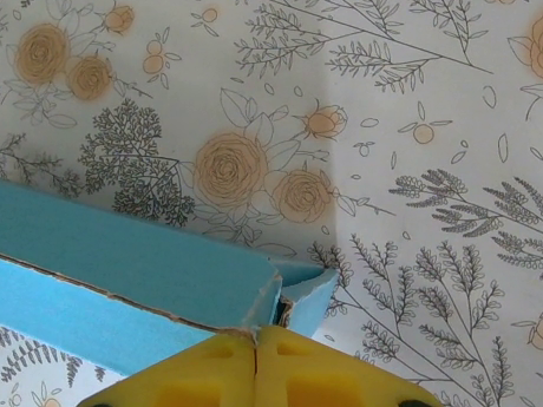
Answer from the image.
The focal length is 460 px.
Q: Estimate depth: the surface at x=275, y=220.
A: 23.5 cm
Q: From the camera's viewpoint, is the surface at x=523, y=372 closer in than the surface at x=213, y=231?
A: yes
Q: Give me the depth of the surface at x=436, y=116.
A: 22.1 cm
